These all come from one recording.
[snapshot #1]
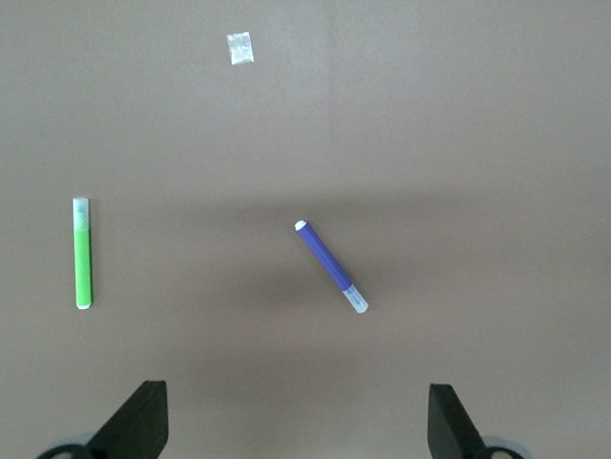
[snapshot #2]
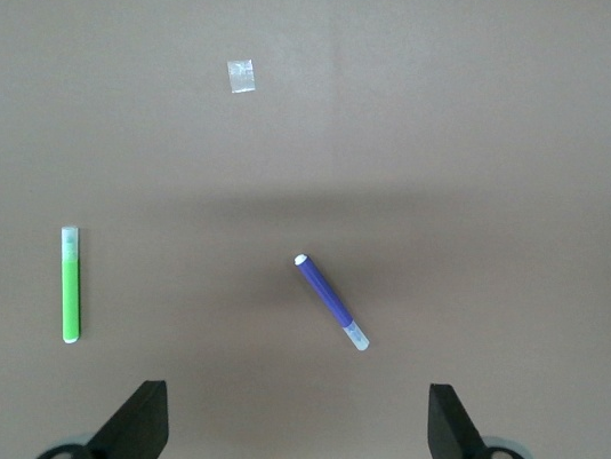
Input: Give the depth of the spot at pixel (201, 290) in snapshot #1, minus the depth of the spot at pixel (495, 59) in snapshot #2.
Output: 100 millimetres
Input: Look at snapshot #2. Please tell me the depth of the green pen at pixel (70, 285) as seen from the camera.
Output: 496 millimetres
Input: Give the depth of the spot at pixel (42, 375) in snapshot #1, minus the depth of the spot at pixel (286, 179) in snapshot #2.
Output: 99 millimetres
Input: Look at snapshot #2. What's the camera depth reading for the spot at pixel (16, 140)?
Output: 470 millimetres
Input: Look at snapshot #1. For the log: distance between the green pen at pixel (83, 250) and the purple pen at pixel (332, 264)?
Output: 289 millimetres
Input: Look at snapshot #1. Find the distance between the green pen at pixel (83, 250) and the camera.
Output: 521 millimetres
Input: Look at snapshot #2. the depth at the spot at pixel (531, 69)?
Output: 440 millimetres
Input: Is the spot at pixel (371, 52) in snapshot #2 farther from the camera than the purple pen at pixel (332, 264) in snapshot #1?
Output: no
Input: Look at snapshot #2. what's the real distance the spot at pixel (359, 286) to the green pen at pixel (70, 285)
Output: 319 millimetres
